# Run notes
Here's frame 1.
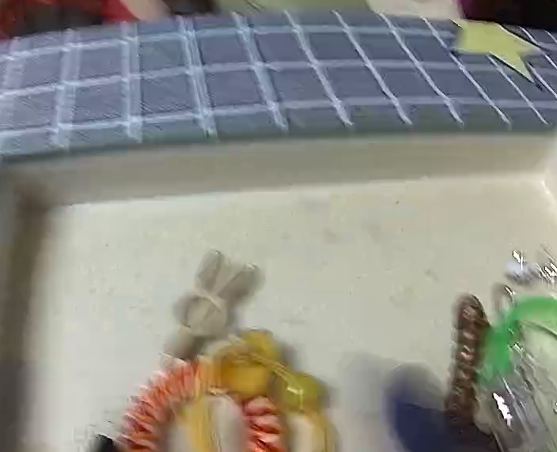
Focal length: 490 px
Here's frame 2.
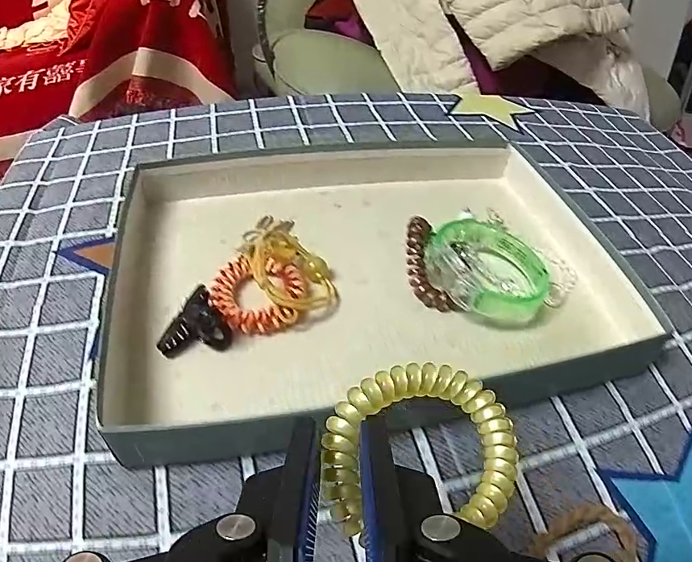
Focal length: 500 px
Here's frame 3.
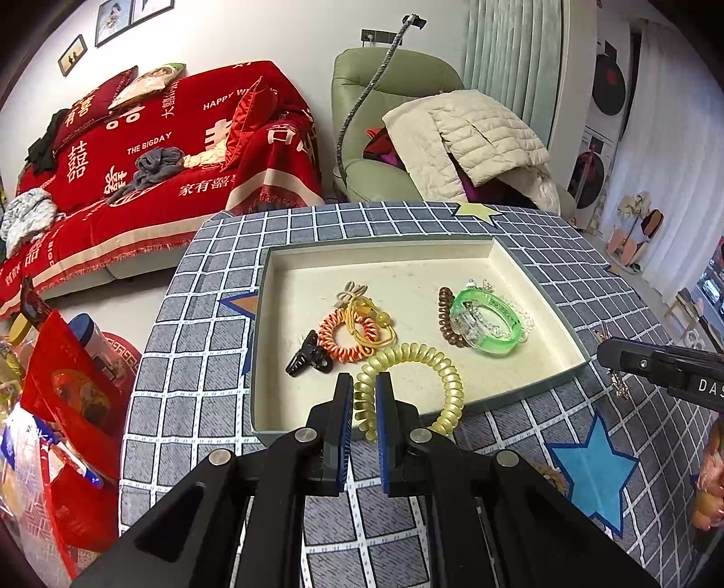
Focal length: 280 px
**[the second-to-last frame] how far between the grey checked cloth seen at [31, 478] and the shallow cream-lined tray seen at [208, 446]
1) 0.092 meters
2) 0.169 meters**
1

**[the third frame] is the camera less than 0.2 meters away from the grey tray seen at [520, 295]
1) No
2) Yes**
1

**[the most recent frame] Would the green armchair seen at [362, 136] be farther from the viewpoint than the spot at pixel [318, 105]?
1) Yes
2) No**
2

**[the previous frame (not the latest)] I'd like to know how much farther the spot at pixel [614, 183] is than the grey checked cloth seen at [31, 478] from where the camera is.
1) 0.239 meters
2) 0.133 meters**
1

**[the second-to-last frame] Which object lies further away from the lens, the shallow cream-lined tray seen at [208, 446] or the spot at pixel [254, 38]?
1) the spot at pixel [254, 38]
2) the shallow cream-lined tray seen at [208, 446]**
1

